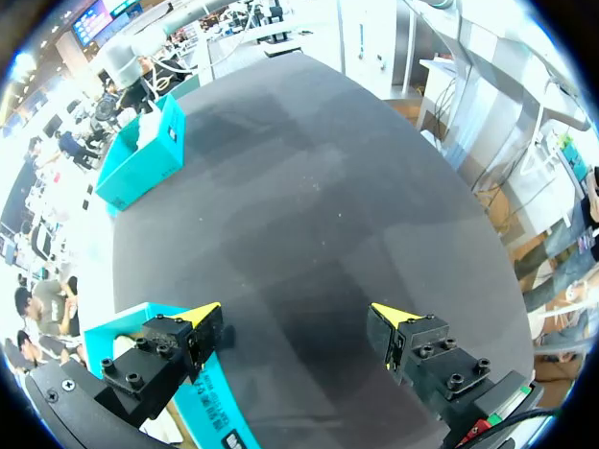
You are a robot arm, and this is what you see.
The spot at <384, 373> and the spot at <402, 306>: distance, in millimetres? 120 millimetres or so.
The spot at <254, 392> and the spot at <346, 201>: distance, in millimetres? 396 millimetres or so.
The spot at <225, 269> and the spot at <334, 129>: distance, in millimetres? 421 millimetres or so.
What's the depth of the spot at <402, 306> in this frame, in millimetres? It's 289 millimetres away.
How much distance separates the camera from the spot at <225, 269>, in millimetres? 363 millimetres from the camera.
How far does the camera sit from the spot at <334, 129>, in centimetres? Around 47.9 centimetres.
